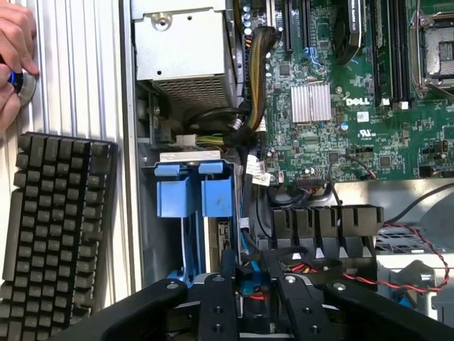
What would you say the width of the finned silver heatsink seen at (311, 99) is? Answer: 43 millimeters
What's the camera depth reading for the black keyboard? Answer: 344 millimeters
